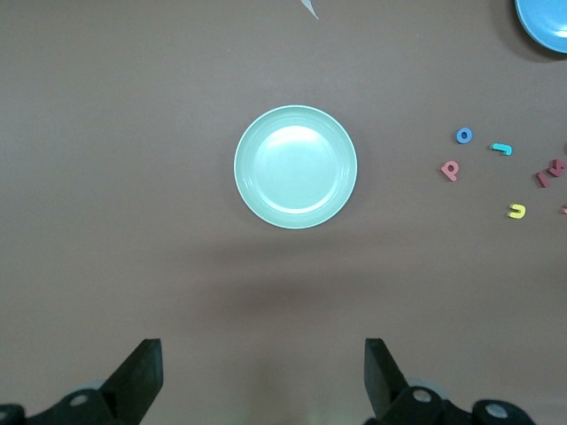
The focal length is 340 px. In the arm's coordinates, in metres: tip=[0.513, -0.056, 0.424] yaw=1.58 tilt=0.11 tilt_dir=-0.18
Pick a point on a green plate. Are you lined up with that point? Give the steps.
Green plate: at (296, 155)
Spot straight below the gripper: (285, 204)
Gap right in the picture ≈ 0.020 m
Gap up in the picture ≈ 0.081 m
Picture right, in the arm's axes = (cos(yaw), sin(yaw)) = (cos(1.58), sin(1.58)) = (-0.009, 1.000)
Picture up, in the arm's axes = (-sin(yaw), cos(yaw)) = (-1.000, -0.009)
Move = gap right × picture right + gap up × picture up = 0.020 × (-0.009, 1.000) + 0.081 × (-1.000, -0.009) = (-0.081, 0.019) m
Goal = tip + move = (0.513, -0.056) + (-0.081, 0.019) = (0.432, -0.037) m
Distance to move = √((-0.081)² + 0.019²) = 0.083 m
Lined up (within 0.02 m)? 0.083 ≥ 0.02, so no
